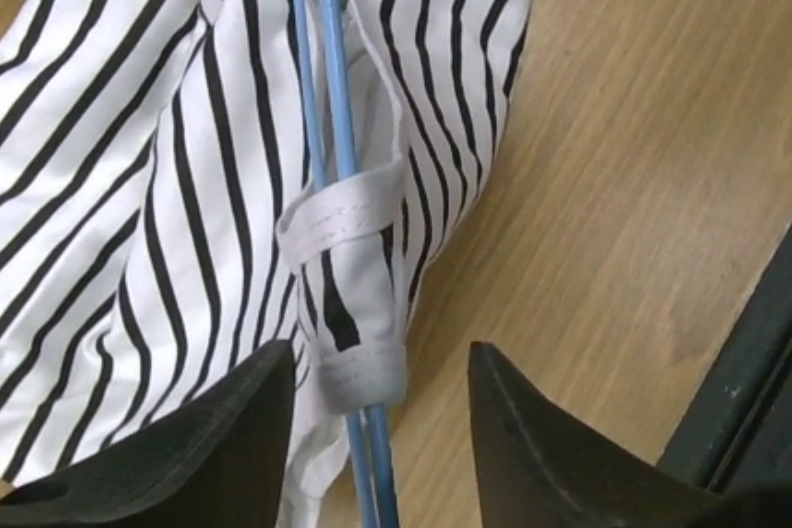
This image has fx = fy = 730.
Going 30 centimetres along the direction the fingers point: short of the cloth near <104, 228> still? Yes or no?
No
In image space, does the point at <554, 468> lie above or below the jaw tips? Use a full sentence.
In the shot, the point at <554, 468> is below the jaw tips.
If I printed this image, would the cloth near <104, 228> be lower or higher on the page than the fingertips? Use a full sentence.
The cloth near <104, 228> is higher in the image.
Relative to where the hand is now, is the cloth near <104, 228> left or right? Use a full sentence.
Aligning the TCP with the cloth near <104, 228> requires a shift to the left.
